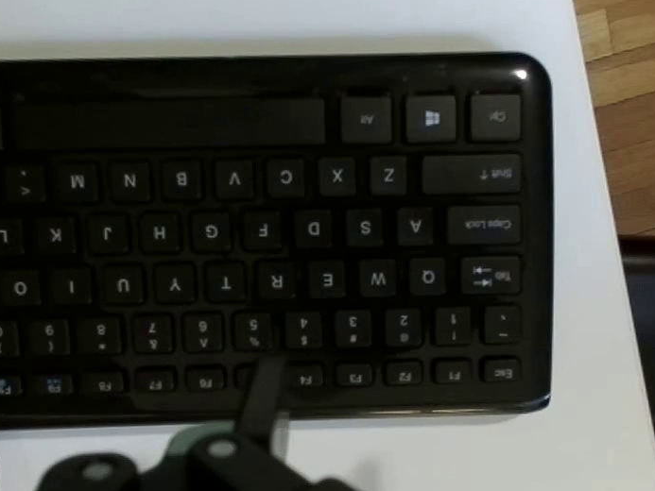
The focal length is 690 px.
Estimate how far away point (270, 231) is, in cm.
25.8
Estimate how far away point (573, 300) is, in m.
0.29
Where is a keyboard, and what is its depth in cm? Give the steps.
Position in the image: (43, 236)
Edges: (135, 61), (143, 423)
Span in the image = √((143 − 135)² + (423 − 61)²) = 362 px
Real span ≈ 13.6 cm
Depth = focal length × real span / span in the image = 690 × 13.6 / 362 = 25.9 cm
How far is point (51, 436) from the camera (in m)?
0.29
